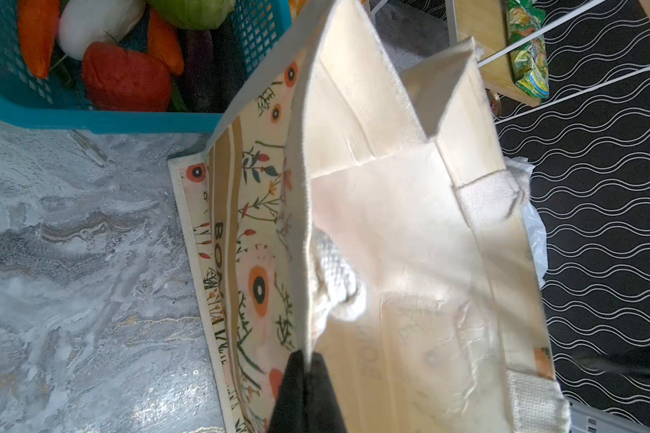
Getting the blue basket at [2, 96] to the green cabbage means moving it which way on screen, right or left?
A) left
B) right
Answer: B)
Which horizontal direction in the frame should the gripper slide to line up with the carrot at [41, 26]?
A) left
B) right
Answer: A)
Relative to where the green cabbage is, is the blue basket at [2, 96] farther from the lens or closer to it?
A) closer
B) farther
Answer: A)
